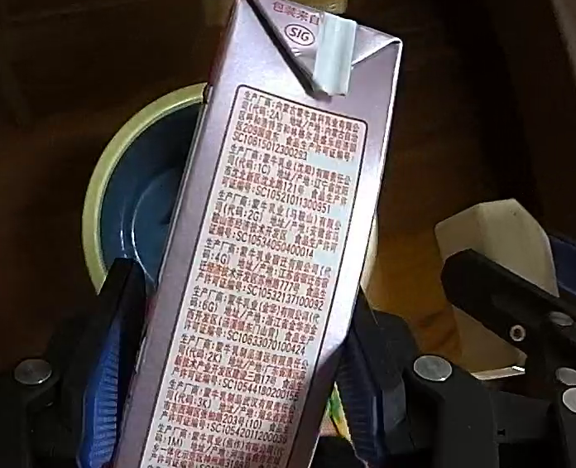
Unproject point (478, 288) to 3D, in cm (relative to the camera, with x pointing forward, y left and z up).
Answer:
(14.5, -5.7, -1.8)

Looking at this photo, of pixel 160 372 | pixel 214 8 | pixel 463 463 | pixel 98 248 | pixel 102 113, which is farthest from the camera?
pixel 102 113

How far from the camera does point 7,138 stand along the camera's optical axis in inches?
23.34

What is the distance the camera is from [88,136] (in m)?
0.620

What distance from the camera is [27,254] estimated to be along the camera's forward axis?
598mm

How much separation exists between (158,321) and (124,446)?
2.3cm

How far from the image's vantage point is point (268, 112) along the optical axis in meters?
0.088

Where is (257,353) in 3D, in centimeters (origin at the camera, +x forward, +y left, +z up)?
(8.5, 0.5, -2.0)

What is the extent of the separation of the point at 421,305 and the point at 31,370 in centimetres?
71.3

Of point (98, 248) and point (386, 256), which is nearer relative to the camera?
point (98, 248)

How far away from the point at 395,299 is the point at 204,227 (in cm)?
67.3

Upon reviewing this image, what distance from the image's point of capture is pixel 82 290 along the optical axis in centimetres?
61.5

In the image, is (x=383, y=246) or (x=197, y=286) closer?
(x=197, y=286)

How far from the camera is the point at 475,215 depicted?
0.501ft

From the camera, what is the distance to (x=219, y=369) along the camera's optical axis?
83 mm

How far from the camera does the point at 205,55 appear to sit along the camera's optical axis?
0.659 m

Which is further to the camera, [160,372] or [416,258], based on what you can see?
[416,258]

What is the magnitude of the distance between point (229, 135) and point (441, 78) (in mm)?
753

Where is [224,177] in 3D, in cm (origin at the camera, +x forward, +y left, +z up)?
(8.4, 1.0, 0.9)

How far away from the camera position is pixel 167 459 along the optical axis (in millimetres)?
81

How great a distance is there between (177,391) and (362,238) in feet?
0.136

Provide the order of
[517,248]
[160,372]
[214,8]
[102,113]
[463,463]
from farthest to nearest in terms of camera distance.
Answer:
1. [102,113]
2. [214,8]
3. [517,248]
4. [160,372]
5. [463,463]

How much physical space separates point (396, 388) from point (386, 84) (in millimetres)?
56
